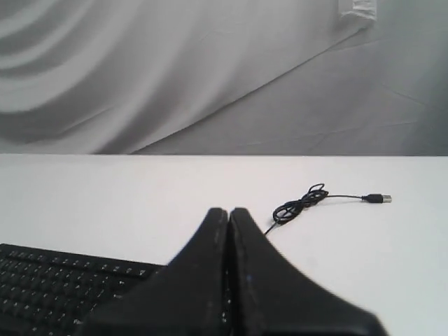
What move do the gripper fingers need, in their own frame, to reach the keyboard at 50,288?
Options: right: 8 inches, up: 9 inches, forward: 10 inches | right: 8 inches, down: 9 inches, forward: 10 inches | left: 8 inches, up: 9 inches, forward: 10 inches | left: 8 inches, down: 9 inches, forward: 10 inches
left: 8 inches, down: 9 inches, forward: 10 inches
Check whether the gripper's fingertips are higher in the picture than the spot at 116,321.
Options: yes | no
yes
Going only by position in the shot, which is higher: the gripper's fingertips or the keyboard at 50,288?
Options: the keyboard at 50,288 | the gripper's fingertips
the gripper's fingertips
